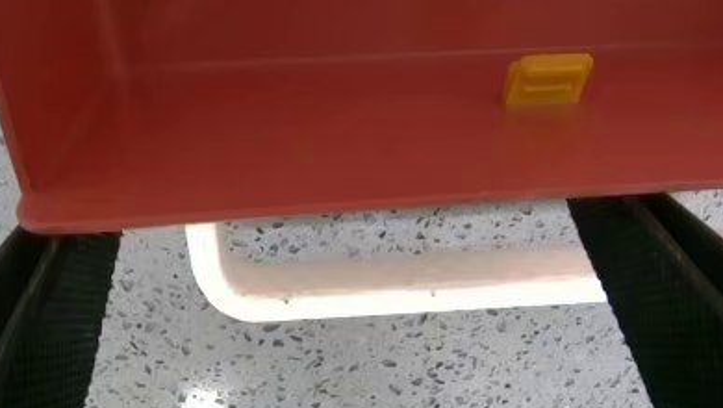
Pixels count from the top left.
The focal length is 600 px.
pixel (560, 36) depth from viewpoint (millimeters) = 155
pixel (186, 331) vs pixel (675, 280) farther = pixel (186, 331)
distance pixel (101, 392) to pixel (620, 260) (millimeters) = 167
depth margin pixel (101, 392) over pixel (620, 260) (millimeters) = 88
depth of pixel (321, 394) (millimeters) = 209
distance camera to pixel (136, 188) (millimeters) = 94
